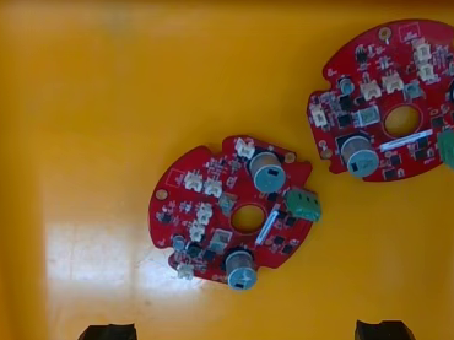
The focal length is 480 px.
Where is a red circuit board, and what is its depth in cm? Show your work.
Position in the image: (331, 118)
Opposite edges: (309, 100), (453, 100)
Span in pixels = 453 − 309 = 144 px
Real span ≈ 7.3 cm
Depth = focal length × real span ÷ span in pixels = 480 × 7.3 ÷ 144 = 24.3 cm
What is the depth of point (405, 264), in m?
0.287
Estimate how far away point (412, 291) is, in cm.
29.4
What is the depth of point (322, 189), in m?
0.268
